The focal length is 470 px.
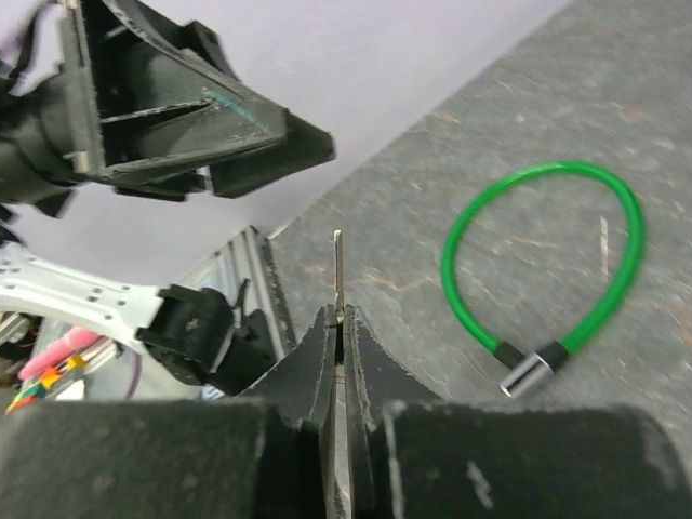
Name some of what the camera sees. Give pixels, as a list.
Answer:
- thin flat metal key [337, 271]

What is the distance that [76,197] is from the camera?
26.91 inches

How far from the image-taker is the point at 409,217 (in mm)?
575

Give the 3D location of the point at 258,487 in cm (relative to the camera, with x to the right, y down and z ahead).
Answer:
(-0.7, 1.7, 3.5)

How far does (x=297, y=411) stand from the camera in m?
0.070

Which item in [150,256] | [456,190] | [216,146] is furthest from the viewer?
[150,256]

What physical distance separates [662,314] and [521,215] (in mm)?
167

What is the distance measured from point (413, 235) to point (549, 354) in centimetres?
23.2

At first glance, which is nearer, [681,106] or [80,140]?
[80,140]

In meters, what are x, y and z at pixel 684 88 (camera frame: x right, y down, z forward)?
(0.335, -0.169, 0.457)

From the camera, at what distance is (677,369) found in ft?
1.051

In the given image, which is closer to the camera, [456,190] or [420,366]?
[420,366]

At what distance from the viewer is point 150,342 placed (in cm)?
44.2

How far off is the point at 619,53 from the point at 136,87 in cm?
55.3

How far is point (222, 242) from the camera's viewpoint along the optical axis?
79.8 cm

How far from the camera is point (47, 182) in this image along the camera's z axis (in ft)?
0.833

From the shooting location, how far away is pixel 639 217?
39.6cm

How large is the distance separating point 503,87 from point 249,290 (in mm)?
450
